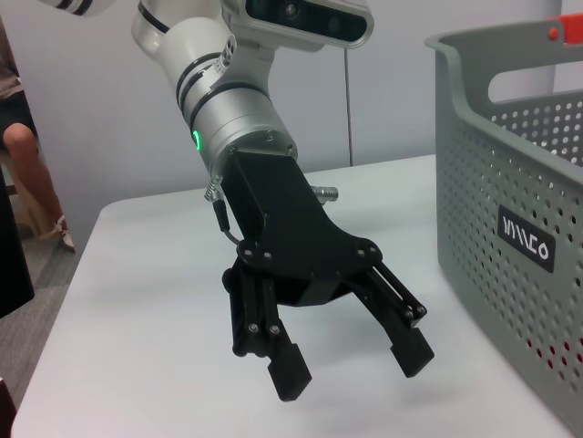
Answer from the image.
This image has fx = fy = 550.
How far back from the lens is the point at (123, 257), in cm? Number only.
57.6
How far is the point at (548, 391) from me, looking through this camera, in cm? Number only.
33.0
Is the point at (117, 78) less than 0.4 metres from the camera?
Nope
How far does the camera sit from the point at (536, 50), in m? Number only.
0.453
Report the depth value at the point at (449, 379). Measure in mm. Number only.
372
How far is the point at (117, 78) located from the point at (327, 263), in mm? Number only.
492
